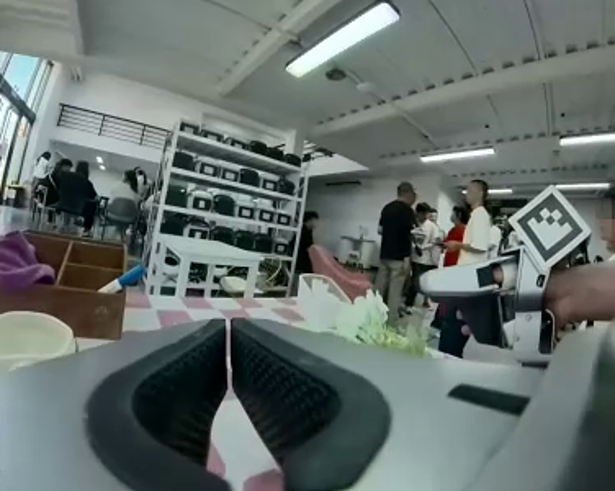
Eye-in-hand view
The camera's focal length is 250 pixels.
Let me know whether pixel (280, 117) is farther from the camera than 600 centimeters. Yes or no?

No

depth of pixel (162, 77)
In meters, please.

About 2.291 meters.

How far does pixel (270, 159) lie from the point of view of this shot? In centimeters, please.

About 315.1 centimeters.

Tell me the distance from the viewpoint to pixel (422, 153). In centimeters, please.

It's about 490.7 centimeters away.

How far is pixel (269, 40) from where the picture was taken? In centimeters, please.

About 190.1 centimeters from the camera.

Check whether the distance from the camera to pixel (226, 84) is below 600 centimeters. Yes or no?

Yes

